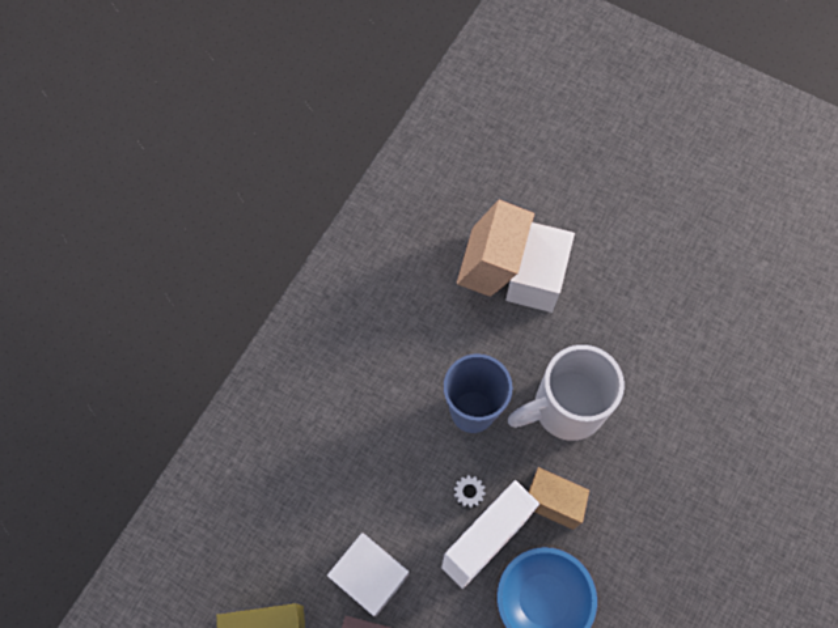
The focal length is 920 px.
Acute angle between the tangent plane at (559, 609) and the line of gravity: 89°
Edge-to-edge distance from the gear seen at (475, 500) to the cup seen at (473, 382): 4.8 cm
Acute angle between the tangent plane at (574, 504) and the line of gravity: 38°
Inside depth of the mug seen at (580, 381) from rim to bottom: 8.4 cm
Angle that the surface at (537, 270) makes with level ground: 0°
